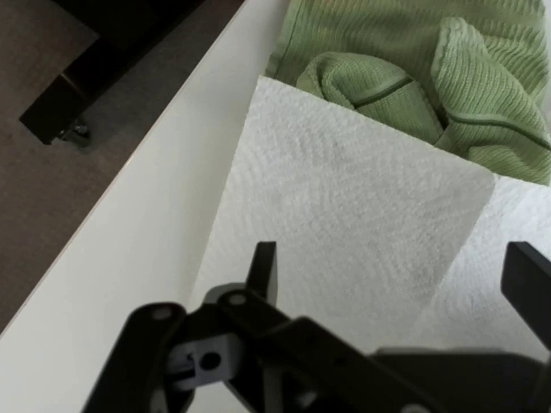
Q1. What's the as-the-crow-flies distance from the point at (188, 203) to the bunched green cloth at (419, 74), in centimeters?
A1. Estimated: 19.1 centimeters.

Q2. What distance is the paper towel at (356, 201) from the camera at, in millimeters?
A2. 259 millimeters, roughly.

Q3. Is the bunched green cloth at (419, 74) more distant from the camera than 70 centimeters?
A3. No

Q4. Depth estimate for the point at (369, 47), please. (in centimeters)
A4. Estimated at 28.9 centimeters.

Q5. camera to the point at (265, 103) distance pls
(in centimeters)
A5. Around 25.8 centimeters.

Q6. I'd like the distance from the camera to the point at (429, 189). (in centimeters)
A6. About 23.3 centimeters.

